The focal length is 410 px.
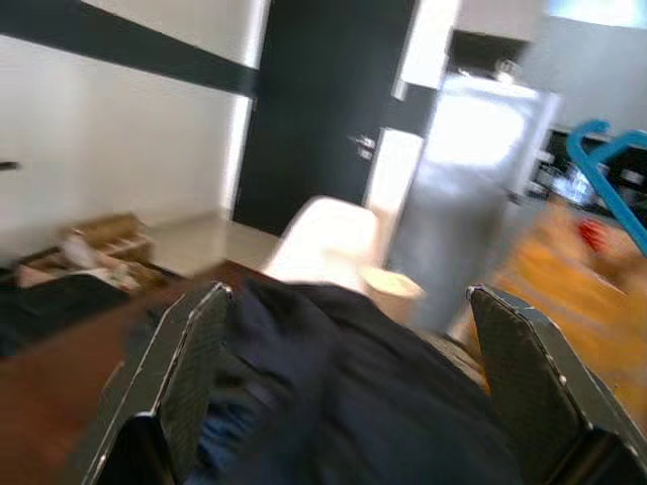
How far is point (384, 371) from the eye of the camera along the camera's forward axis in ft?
0.944

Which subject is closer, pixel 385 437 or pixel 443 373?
pixel 385 437

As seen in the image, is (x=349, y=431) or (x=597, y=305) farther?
(x=597, y=305)

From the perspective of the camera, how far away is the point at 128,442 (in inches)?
2.55

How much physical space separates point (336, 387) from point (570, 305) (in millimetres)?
242

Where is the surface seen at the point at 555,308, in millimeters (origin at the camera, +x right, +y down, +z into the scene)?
(208, 61, 372)

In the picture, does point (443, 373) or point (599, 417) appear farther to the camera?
point (443, 373)

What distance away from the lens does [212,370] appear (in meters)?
0.096

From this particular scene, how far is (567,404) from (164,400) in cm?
6.7

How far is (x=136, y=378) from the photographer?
7.1 cm

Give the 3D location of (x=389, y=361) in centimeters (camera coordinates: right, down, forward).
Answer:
(4.8, 9.0, 30.9)

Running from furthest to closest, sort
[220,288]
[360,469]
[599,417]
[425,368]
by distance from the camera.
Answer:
[425,368] > [360,469] > [220,288] > [599,417]

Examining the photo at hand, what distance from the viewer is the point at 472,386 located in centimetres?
33.1

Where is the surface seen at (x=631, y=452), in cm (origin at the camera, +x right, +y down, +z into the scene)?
(4.7, 3.2, 6.3)

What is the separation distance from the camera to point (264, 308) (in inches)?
13.47

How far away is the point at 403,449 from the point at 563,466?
0.493 feet

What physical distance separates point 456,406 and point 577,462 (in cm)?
23.2

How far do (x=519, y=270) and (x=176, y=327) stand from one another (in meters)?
0.422

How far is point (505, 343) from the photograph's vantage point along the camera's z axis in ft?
0.298

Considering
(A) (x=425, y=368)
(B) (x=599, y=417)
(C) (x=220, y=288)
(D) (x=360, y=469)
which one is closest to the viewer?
(B) (x=599, y=417)

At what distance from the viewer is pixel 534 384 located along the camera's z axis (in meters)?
0.078

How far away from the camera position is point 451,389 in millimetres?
310

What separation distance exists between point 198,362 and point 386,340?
27.8 centimetres
